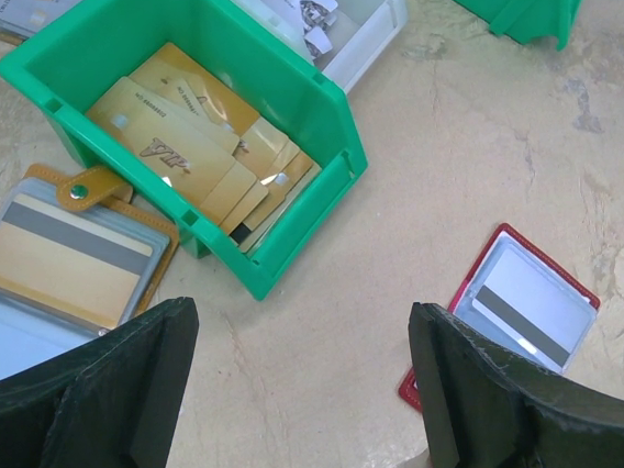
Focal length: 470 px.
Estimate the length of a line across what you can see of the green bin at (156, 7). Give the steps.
Real span ≈ 18.3 cm
Edge pixels: (69, 11), (324, 218)
Apparent span = √((324 − 69)² + (218 − 11)²) = 328 px
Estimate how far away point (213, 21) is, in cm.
28.6
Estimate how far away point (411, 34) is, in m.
0.404
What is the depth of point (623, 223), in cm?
41.1
